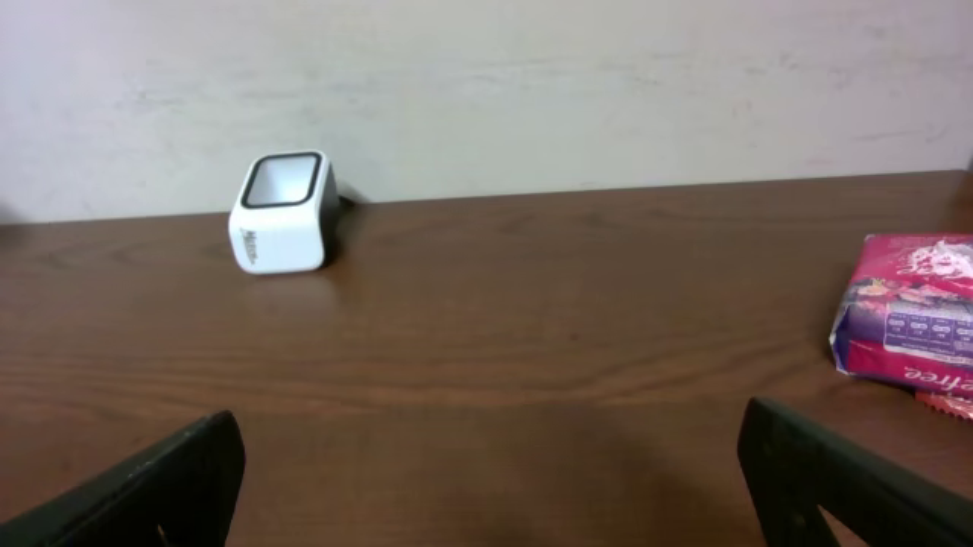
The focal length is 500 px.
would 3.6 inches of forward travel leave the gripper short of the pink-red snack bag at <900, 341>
yes

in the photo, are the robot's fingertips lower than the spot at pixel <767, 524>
no

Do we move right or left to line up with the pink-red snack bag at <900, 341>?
right

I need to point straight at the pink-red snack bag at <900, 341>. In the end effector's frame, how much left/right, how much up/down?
right: 9.8 inches; down: 3.5 inches

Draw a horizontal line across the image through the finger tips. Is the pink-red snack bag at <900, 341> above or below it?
above

